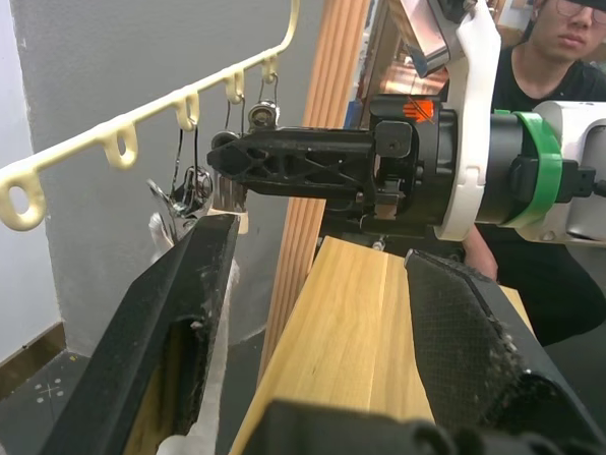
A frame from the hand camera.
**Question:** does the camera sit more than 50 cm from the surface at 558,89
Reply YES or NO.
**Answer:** YES

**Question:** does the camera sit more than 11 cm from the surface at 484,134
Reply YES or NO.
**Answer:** YES

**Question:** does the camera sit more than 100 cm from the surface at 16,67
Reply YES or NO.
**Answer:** NO

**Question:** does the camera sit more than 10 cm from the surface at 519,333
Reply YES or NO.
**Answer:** NO

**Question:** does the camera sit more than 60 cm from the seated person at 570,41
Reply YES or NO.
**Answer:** YES

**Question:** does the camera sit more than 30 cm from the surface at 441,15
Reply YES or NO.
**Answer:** NO

